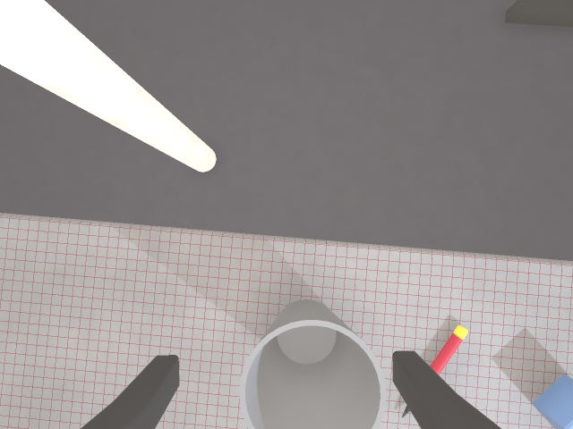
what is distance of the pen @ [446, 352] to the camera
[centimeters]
Estimated at 25.8 cm.
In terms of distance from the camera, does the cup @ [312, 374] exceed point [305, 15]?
No
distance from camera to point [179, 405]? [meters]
About 0.270 m from the camera.
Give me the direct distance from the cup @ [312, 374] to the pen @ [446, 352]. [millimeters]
I'd say 106 mm.
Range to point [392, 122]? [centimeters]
Maybe 113.5 cm.
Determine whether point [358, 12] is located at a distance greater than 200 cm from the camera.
No
